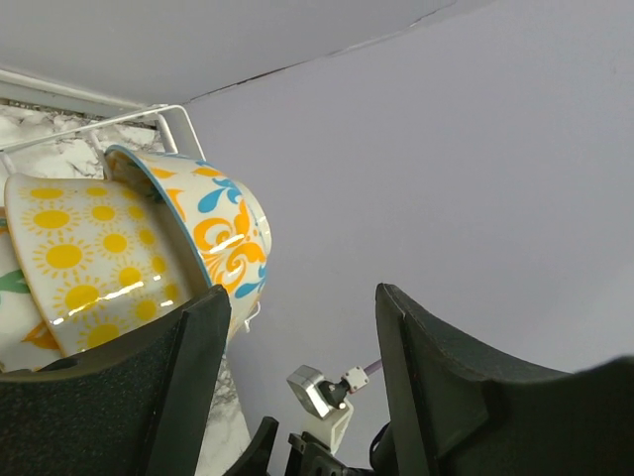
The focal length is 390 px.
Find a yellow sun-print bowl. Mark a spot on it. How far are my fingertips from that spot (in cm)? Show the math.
Where the fingertips would meet: pixel (301, 291), depth ≈ 14.9 cm
Yellow sun-print bowl: pixel (102, 265), depth ≈ 14.4 cm
Ahead = object depth − fingertip depth = 14.4 − 14.9 = -0.5 cm
Right of the fingertips ≈ -7.4 cm
Down from the fingertips ≈ -1.0 cm
Straight-line distance = √(ahead² + right² + down²) = √((-0.5)² + (-7.4)² + (-1.0)²) = 7.5 cm
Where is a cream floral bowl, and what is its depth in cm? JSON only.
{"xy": [221, 217], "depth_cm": 17.5}
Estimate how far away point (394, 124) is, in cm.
55.9
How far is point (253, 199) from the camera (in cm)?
20.9
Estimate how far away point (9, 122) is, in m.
0.351
